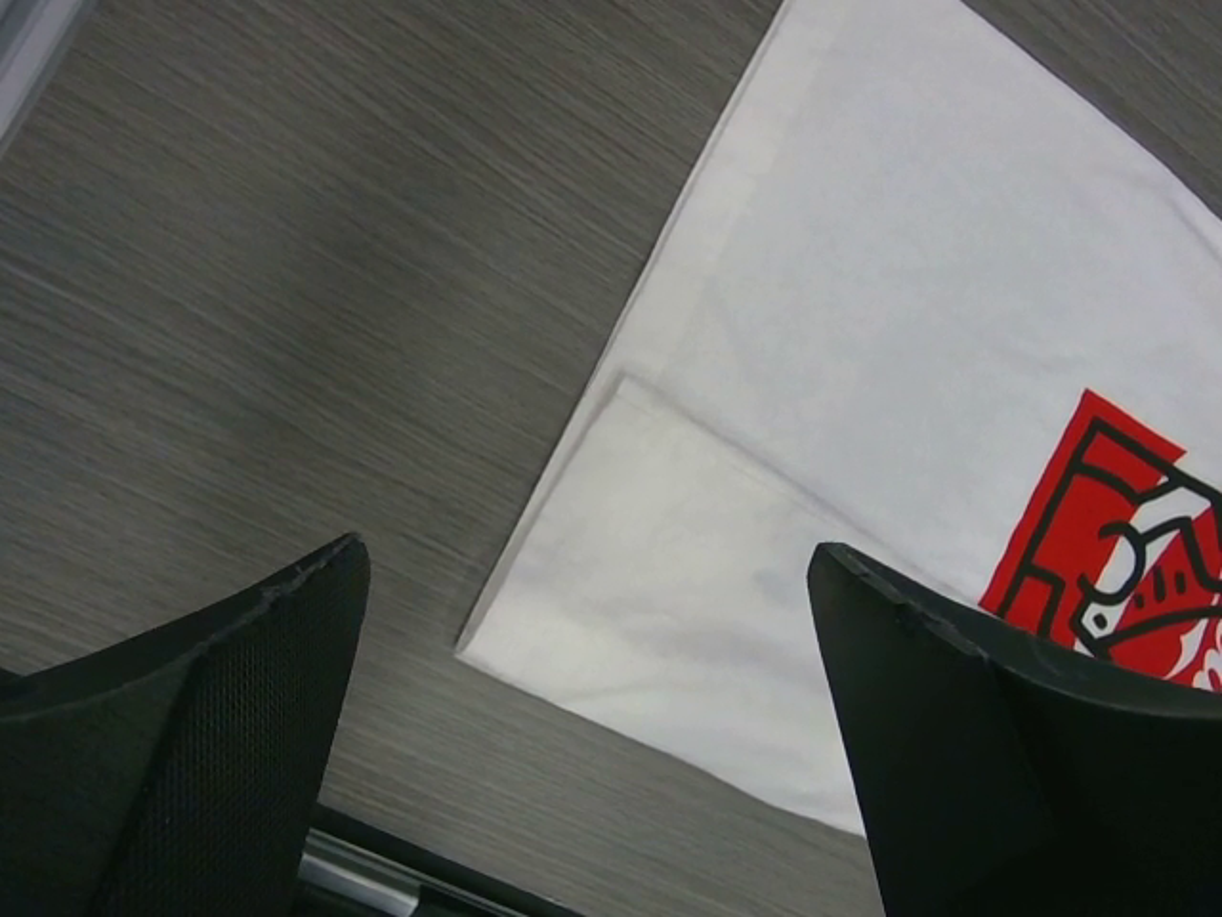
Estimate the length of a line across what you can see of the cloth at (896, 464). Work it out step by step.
True size ≈ 36.4 cm
Opposite edges: (736, 783), (1080, 99)
Size in pixels = sqrt((1080 - 736)^2 + (783 - 99)^2) = 766 px
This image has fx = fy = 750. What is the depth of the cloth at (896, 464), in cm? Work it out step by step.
Depth = focal length * true size / size in pixels = 750 * 36.4 / 766 = 35.6 cm
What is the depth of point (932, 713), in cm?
9.7
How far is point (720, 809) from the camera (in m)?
0.346
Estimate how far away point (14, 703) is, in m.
0.070
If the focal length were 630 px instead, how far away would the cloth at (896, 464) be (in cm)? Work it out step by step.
Depth = focal length * true size / size in pixels = 630 * 36.4 / 766 = 29.9 cm
